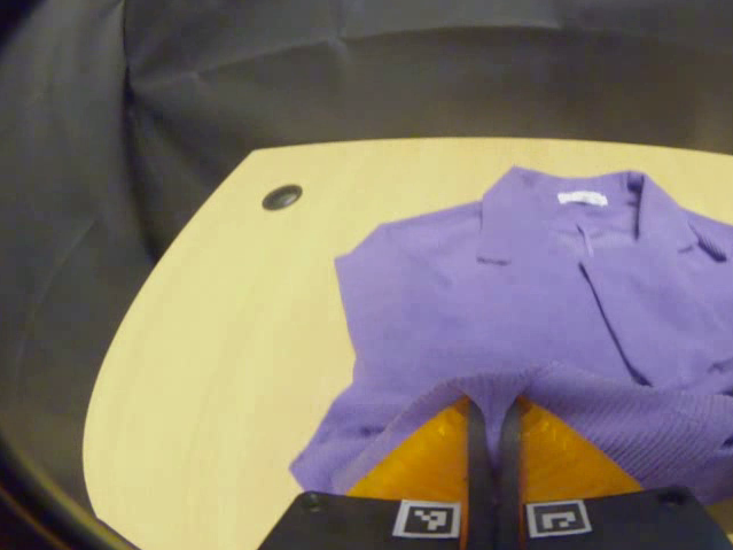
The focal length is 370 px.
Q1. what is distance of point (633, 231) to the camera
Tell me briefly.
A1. In camera coordinates, point (633, 231) has a depth of 10 inches.

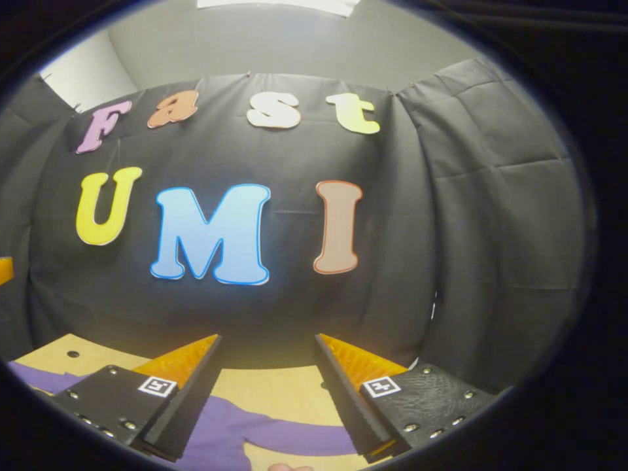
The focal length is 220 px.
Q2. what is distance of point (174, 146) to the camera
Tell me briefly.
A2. In camera coordinates, point (174, 146) has a depth of 22 inches.

